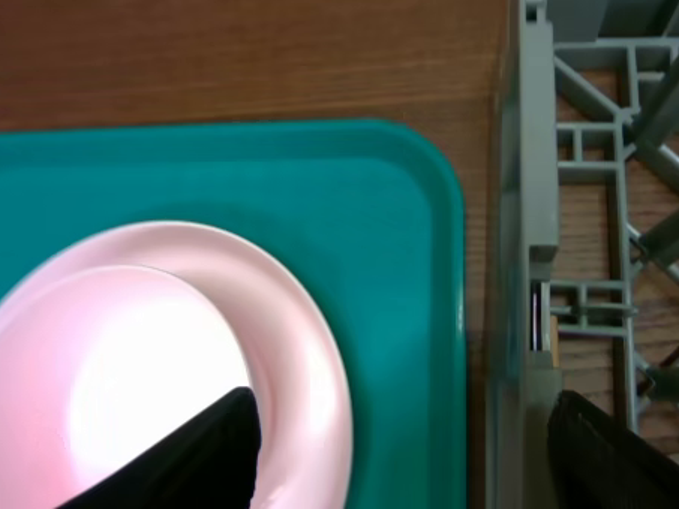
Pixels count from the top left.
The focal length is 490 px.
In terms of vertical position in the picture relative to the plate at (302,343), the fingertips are further down.
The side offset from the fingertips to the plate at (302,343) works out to 0.043m to the left.
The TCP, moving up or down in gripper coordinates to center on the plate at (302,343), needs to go 0.057m down.
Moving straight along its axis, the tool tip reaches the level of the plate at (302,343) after 0.098m.
